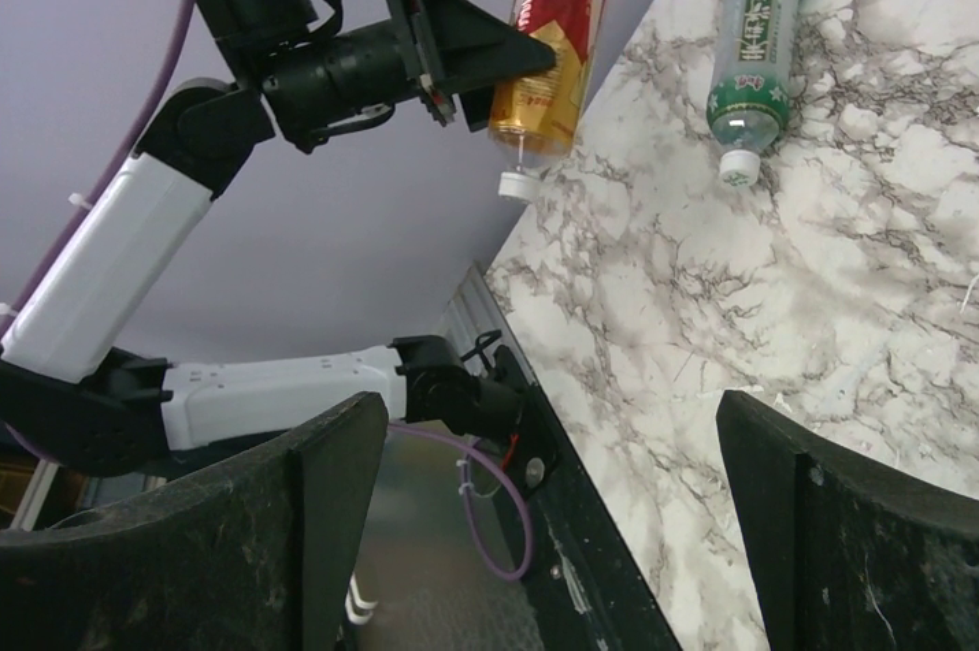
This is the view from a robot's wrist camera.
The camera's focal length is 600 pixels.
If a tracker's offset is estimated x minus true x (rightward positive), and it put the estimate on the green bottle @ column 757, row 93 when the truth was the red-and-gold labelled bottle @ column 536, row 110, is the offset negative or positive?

Positive.

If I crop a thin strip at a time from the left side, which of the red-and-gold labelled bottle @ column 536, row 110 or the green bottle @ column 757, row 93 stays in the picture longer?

The green bottle.

